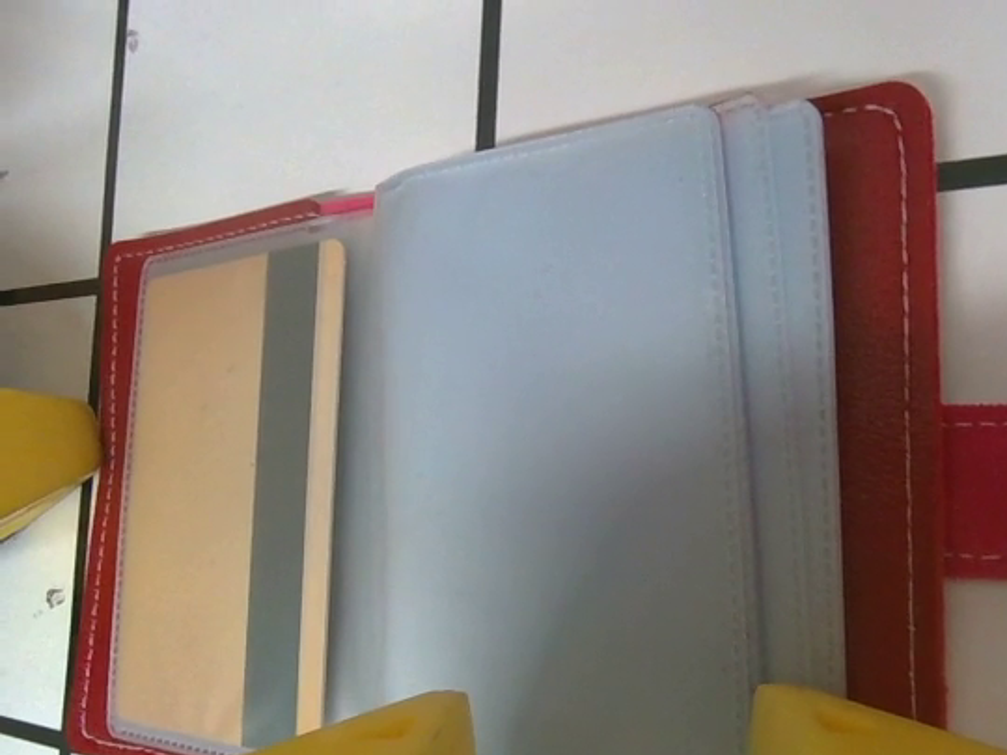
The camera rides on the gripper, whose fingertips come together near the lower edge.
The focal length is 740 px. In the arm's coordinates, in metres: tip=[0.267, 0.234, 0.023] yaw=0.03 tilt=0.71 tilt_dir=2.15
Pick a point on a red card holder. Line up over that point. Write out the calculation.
Red card holder: pixel (875, 375)
Going straight down, the gripper lands at: (627, 718)
Error right in the image ≈ 0.033 m
Error up in the image ≈ 0.043 m
Image right, in the arm's axes = (cos(yaw), sin(yaw)) = (cos(0.03), sin(0.03)) = (1.000, 0.030)
Image up, in the arm's axes = (-sin(yaw), cos(yaw)) = (-0.030, 1.000)
Move = error right × image right + error up × image up = 0.033 × (1.000, 0.030) + 0.043 × (-0.030, 1.000) = (0.032, 0.044) m
Goal = tip + move = (0.267, 0.234) + (0.032, 0.044) = (0.299, 0.278) m
Distance to move = √(0.032² + 0.044²) = 0.054 m
Lined up before the move (within 0.02 m)? 0.054 ≥ 0.02, so no
